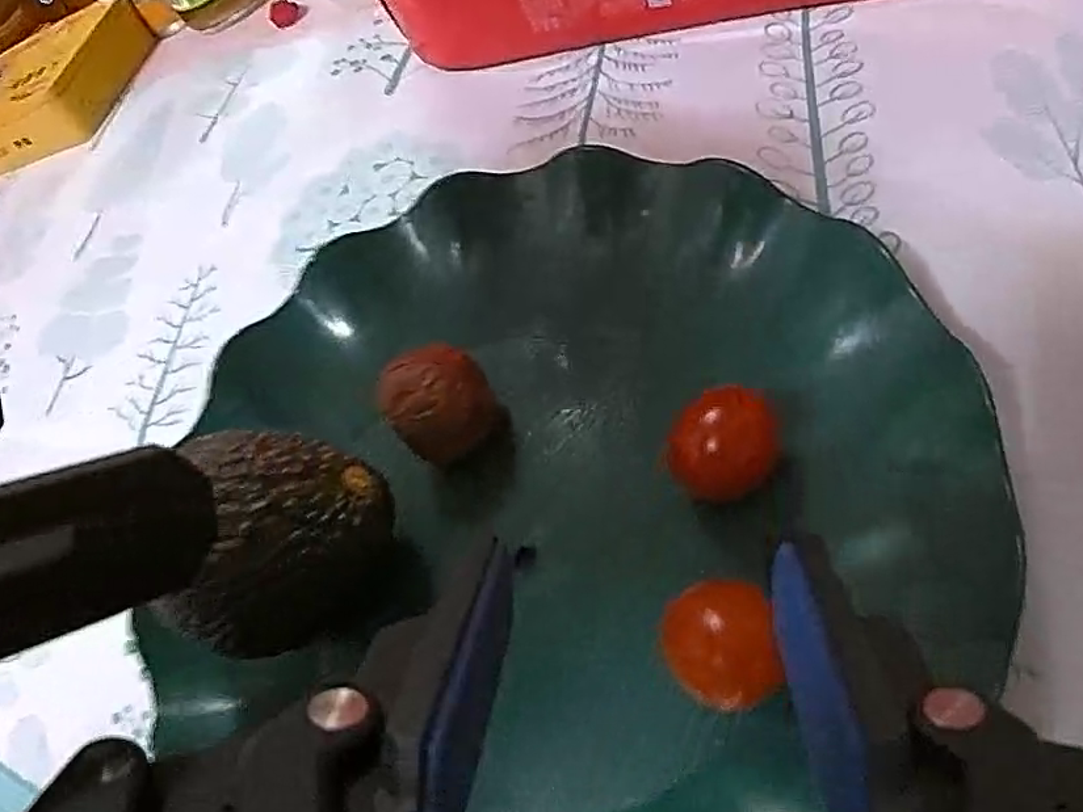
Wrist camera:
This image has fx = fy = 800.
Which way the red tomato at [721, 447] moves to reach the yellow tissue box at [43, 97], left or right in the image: left.
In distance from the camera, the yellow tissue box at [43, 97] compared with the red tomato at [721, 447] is farther.
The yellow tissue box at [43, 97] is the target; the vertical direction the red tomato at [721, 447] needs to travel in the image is up.
